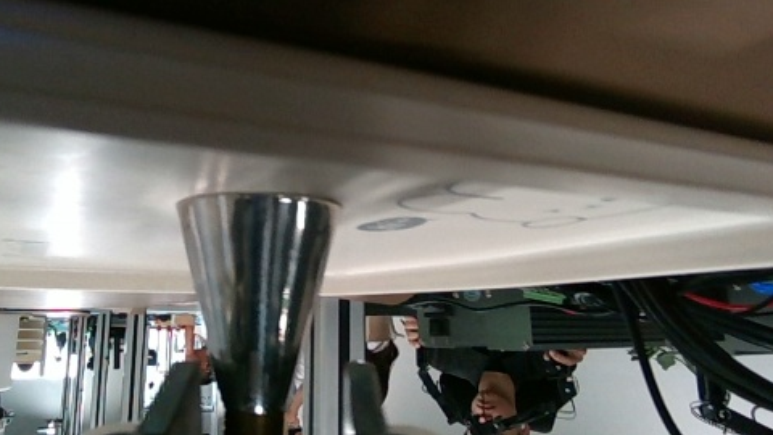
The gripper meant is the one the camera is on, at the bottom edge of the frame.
What's the distance from the claw tips to the jigger at (256, 247)? I need it in cm. Answer in JSON.
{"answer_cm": 5.3}
